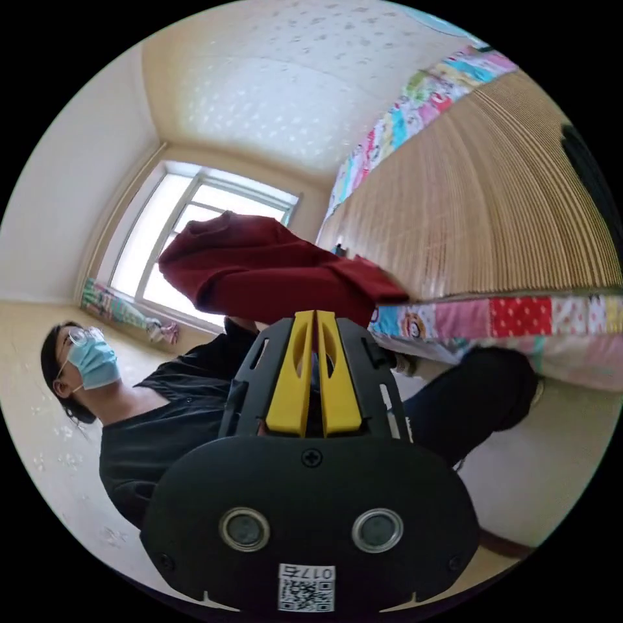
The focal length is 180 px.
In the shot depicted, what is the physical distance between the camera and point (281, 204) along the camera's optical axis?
1.761 meters

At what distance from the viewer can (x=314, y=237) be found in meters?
1.684

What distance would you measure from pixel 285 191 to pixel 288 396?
2054 mm

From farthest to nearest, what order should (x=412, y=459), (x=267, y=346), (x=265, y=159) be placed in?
(x=265, y=159), (x=267, y=346), (x=412, y=459)

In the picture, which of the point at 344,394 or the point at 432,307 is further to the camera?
the point at 432,307

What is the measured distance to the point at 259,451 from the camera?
0.045m

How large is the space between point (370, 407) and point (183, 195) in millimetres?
2602

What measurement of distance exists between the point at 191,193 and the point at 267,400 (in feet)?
8.442

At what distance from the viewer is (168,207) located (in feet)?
5.056

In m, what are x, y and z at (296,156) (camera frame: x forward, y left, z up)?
(1.360, 0.152, 1.580)

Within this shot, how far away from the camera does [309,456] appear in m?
0.046

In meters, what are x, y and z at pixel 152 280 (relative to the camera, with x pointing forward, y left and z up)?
(1.553, 1.776, 0.421)

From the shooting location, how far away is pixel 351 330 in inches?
3.97

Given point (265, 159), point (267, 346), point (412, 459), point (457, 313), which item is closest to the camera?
point (412, 459)

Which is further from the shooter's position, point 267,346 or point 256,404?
point 267,346

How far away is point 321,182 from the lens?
1626mm

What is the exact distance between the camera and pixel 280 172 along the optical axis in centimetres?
156.8

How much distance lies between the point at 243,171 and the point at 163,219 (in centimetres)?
109.7

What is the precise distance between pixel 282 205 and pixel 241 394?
2.136 meters

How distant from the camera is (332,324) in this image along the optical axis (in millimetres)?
107

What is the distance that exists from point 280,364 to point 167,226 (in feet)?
7.995

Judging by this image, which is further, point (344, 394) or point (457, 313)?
point (457, 313)

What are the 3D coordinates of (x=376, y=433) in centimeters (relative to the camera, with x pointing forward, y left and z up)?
(5.5, -2.3, -4.1)
